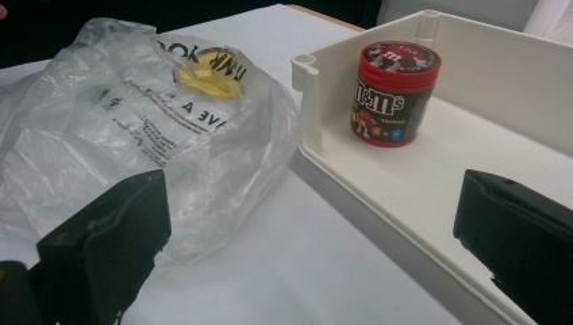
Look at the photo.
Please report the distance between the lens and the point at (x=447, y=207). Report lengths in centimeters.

About 22.2 cm

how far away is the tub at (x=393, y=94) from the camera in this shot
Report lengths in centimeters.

About 23.0 cm

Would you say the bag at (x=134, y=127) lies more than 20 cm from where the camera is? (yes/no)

Yes

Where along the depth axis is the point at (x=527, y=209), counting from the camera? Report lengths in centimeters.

About 6.7 cm

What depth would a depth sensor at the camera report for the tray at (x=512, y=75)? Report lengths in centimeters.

About 26.9 cm

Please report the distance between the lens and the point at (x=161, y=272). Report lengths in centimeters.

About 18.8 cm

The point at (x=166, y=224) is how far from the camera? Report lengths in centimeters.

About 8.1 cm

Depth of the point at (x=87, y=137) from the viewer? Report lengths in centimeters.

About 27.1 cm

